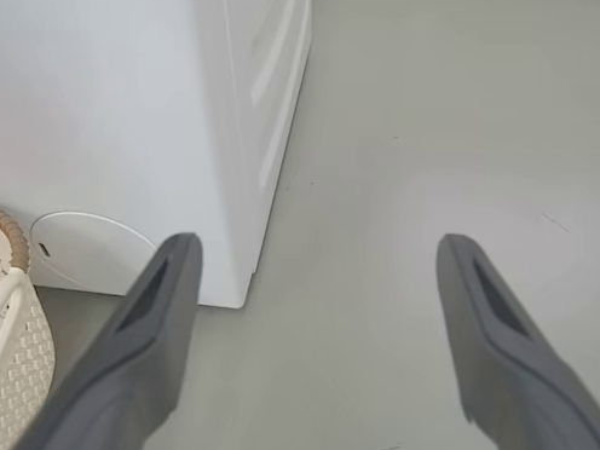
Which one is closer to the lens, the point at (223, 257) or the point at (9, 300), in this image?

the point at (9, 300)

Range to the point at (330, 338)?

51.9 cm

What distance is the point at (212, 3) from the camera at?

32.7 cm

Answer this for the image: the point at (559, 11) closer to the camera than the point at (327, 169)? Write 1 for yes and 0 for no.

0

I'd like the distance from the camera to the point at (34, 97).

34.7 cm

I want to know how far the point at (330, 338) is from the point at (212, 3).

30.2 cm

